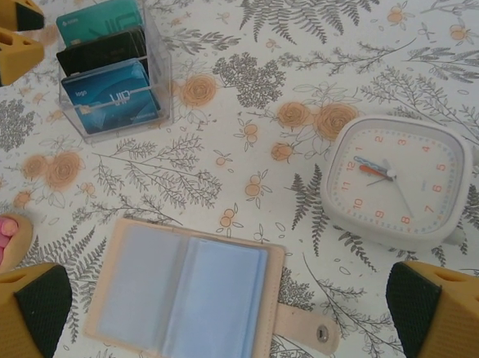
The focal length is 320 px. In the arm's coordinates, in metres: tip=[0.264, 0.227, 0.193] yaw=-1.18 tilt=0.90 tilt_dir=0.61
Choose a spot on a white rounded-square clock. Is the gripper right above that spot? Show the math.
White rounded-square clock: pixel (395, 179)
Going straight down, the gripper lands at: (291, 291)
Offset right in the image ~ 0.084 m
Offset up in the image ~ 0.072 m
Image right, in the arm's axes = (cos(yaw), sin(yaw)) = (cos(-1.18), sin(-1.18)) = (0.381, -0.925)
Image up, in the arm's axes = (-sin(yaw), cos(yaw)) = (0.925, 0.381)
Move = offset right * image right + offset up * image up = 0.084 * (0.381, -0.925) + 0.072 * (0.925, 0.381) = (0.099, -0.050) m
New position = tip + move = (0.264, 0.227) + (0.099, -0.050) = (0.363, 0.177) m
Distance to move = sqrt(0.099**2 + (-0.050)**2) = 0.111 m
Lined up (within 0.02 m)? 0.111 >= 0.02, so no
